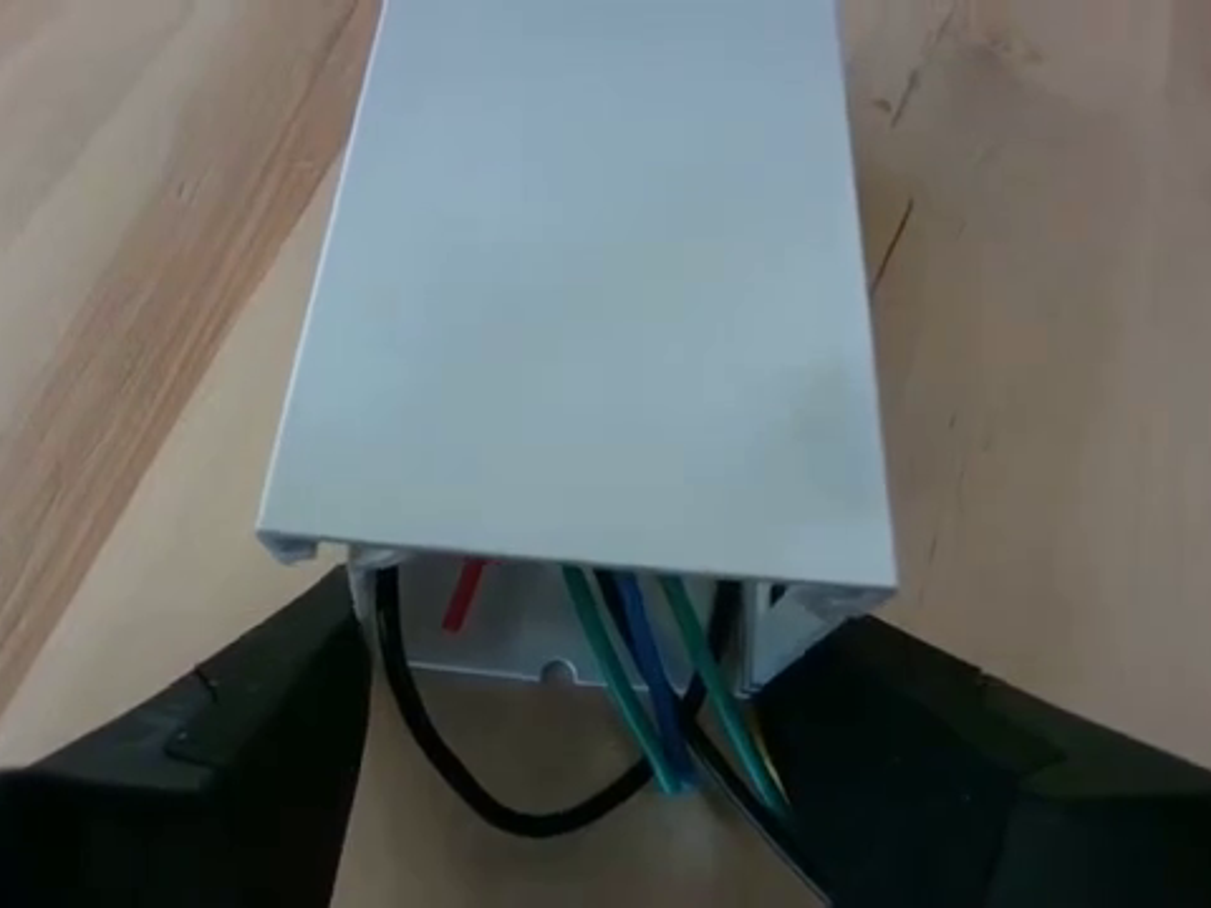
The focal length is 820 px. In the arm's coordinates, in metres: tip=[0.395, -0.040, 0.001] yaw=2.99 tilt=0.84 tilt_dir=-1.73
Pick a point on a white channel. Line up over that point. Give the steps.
White channel: at (586, 301)
Spot straight below the gripper: (564, 604)
Gap right in the picture ≈ 0.001 m
Gap up in the picture ≈ 0.016 m
Picture right, in the arm's axes = (cos(yaw), sin(yaw)) = (cos(2.99), sin(2.99)) = (-0.989, 0.151)
Picture up, in the arm's axes = (-sin(yaw), cos(yaw)) = (-0.151, -0.989)
Move = gap right × picture right + gap up × picture up = 0.001 × (-0.989, 0.151) + 0.016 × (-0.151, -0.989) = (-0.003, -0.016) m
New position = tip + move = (0.395, -0.040) + (-0.003, -0.016) = (0.392, -0.056) m
Distance to move = √((-0.003)² + (-0.016)²) = 0.016 m
Lined up to begin with (within 0.02 m)? 0.016 < 0.02, so yes
